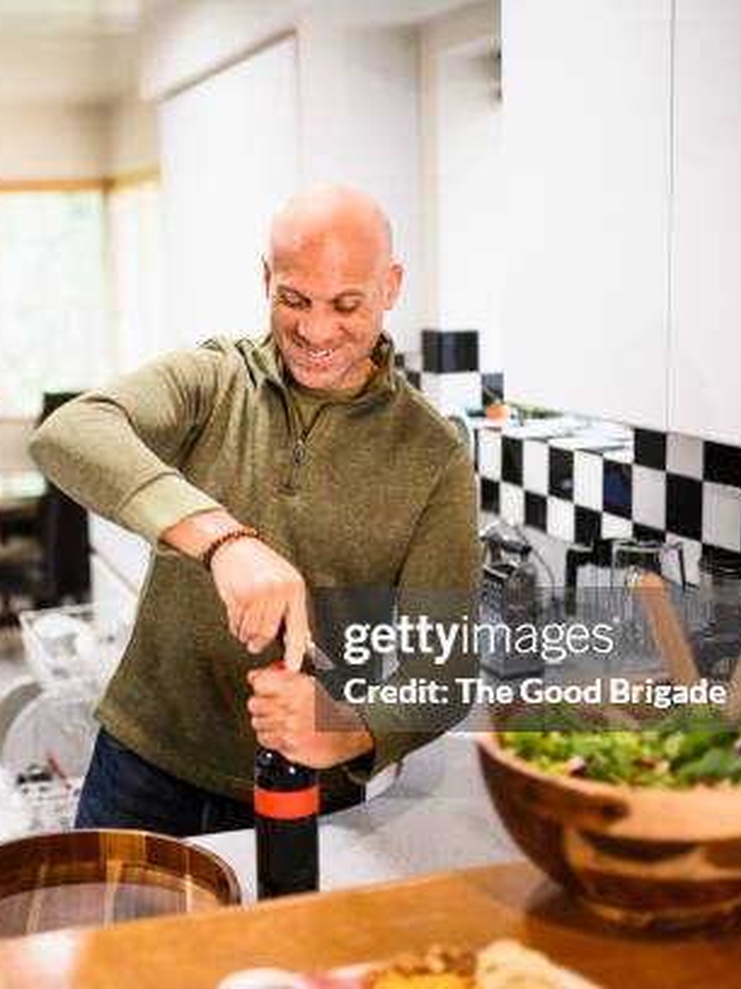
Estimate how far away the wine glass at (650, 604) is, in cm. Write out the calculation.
Endpoints: (642, 541), (673, 682)
Real size ≈ 23.5 cm
Size in pixels = √((673 - 642)² + (682 - 541)²) = 144 px
Focal length ≈ 1300 px
Distance from the camera = focal length × real size / size in pixels = 1300 × 23.5 / 144 = 212.2 cm
